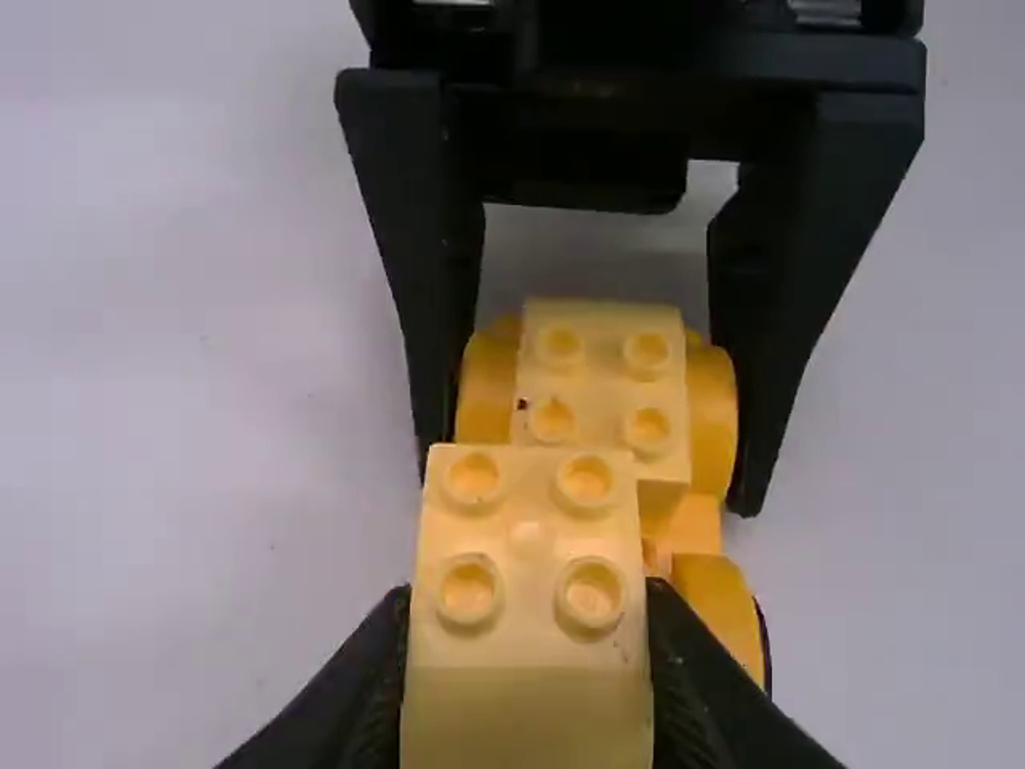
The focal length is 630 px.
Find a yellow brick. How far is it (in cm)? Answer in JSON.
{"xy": [599, 364], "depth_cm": 11.6}
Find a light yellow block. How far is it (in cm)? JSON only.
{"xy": [529, 624], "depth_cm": 8.3}
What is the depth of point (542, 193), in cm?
15.2
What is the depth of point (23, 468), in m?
0.150
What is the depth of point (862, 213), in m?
0.107
